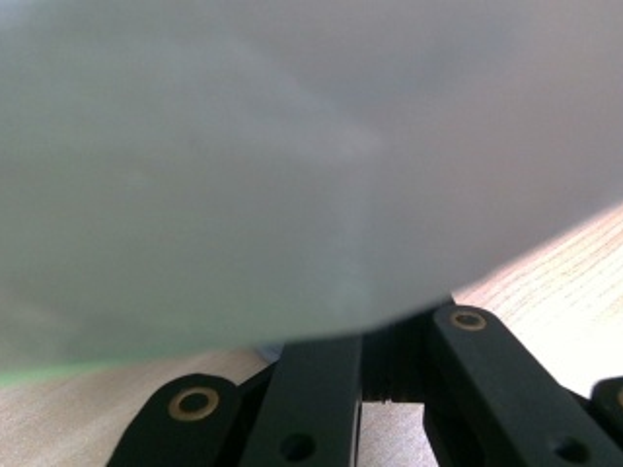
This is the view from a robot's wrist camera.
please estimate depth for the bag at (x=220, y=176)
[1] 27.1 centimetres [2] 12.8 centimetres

2

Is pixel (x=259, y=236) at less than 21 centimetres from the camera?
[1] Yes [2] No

1

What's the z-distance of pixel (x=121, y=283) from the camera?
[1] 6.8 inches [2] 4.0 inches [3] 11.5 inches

2

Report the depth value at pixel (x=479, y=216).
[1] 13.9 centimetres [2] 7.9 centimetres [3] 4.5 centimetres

1

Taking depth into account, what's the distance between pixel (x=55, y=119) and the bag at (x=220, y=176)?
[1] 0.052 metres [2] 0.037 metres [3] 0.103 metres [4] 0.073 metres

1

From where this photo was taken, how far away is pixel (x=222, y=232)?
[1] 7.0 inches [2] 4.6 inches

2

